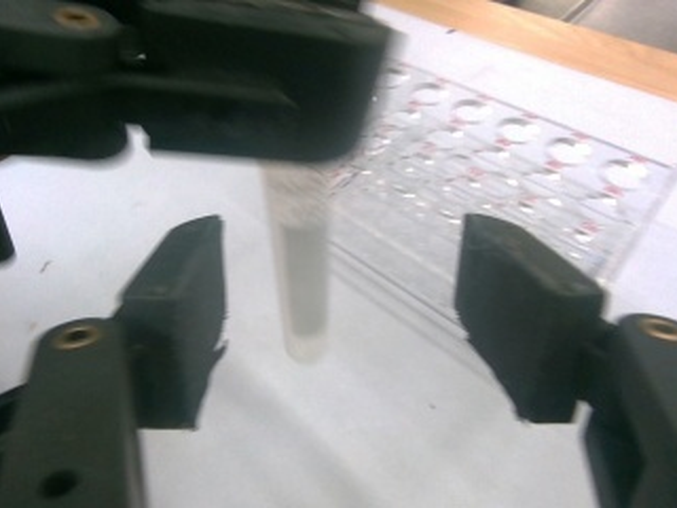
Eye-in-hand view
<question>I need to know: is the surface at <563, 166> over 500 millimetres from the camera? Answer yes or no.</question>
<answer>No</answer>
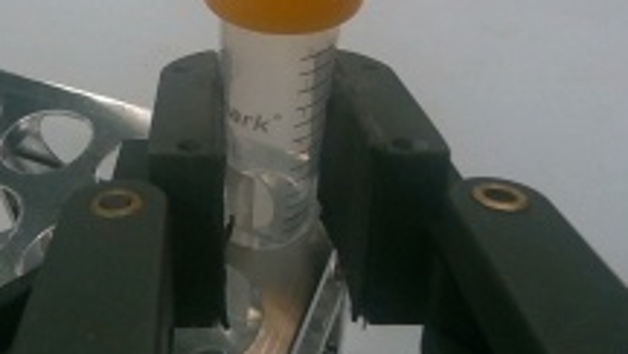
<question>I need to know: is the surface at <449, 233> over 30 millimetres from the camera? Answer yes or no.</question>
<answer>Yes</answer>
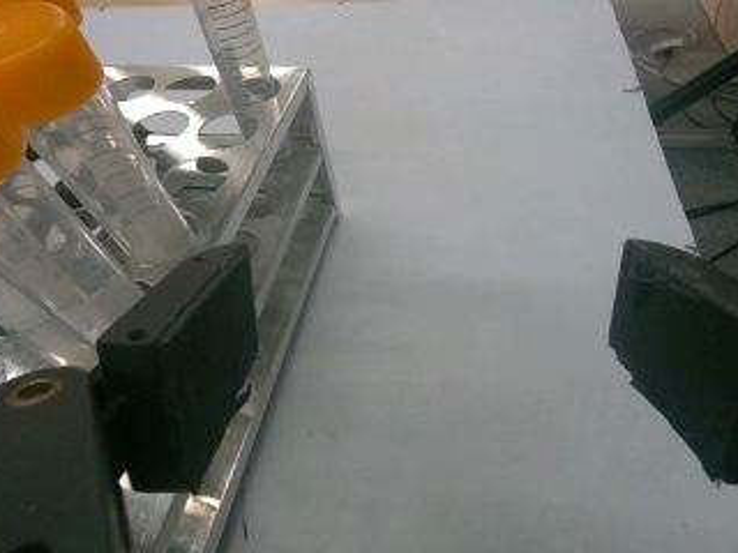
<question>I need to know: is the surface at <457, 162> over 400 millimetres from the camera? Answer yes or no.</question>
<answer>No</answer>
